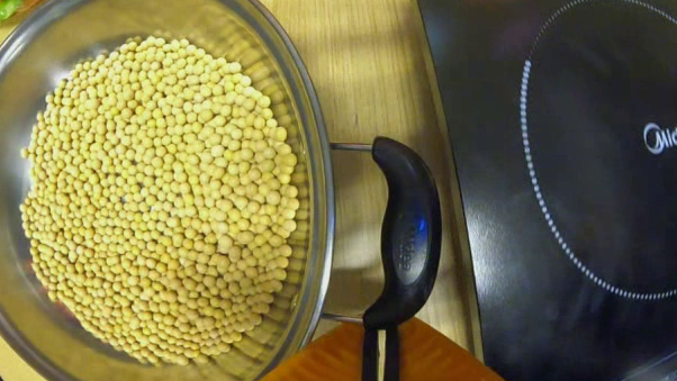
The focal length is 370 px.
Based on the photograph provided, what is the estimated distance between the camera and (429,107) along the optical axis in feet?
0.583

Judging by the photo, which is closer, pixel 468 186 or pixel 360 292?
pixel 468 186

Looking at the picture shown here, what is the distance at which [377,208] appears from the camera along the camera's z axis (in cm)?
18.0

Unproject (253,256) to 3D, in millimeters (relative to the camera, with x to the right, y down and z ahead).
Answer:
(-44, 39, 178)

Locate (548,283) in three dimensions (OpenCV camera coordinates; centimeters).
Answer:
(8.2, 4.6, 12.1)

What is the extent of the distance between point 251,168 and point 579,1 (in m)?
0.198

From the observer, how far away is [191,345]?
0.177 m

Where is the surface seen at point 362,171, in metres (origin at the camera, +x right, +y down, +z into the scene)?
(0.012, -0.011, 0.182)

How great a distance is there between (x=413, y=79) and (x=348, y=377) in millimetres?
162

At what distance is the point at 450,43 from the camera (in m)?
0.132

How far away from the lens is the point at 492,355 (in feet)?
0.403

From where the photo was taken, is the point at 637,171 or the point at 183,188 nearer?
the point at 637,171

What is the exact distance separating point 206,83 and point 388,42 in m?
0.108

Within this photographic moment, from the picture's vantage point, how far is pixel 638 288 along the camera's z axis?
0.372 feet

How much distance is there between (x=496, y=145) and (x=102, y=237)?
224 millimetres

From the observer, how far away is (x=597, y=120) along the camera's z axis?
121 mm

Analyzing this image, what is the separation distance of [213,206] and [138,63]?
0.379 ft

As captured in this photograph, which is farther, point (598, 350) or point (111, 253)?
point (111, 253)

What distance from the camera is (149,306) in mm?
181

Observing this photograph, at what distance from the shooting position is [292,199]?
17.7 centimetres

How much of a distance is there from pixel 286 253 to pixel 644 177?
0.178 meters
